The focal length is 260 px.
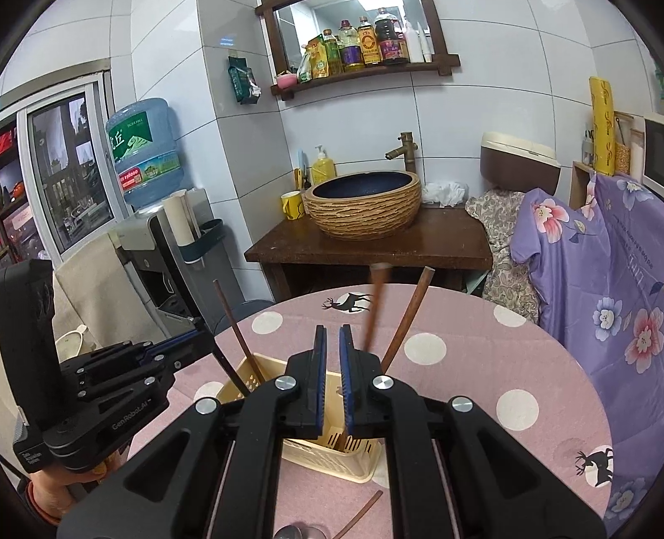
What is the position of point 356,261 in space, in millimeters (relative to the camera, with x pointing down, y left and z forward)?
(-24, -69, 722)

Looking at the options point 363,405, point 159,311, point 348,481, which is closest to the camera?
point 363,405

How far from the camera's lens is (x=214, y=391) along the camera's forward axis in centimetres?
38.4

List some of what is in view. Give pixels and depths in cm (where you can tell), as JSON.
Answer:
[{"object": "pink dotted round table", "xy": [478, 365], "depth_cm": 33.3}, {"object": "spoon", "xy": [298, 535]}, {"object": "loose chopstick", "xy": [360, 513]}, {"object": "water dispenser", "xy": [143, 173]}, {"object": "brown chopstick", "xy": [375, 307]}, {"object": "cream plastic utensil basket", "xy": [243, 382]}]

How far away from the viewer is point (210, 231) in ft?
2.62

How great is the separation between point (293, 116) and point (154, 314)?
1100 millimetres

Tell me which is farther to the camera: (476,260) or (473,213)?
(473,213)

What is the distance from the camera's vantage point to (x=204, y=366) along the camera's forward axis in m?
0.44

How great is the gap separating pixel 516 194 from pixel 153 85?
4.696ft

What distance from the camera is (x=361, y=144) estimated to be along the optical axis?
0.97 meters

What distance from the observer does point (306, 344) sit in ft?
1.50

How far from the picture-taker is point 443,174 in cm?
91.7

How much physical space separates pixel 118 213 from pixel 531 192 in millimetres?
1506

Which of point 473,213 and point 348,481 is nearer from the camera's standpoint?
point 348,481

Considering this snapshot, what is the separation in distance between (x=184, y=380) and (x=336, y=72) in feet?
3.51

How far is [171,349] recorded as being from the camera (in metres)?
0.14

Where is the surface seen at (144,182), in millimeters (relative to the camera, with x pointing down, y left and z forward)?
(-293, 635, 663)

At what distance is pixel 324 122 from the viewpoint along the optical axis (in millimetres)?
965
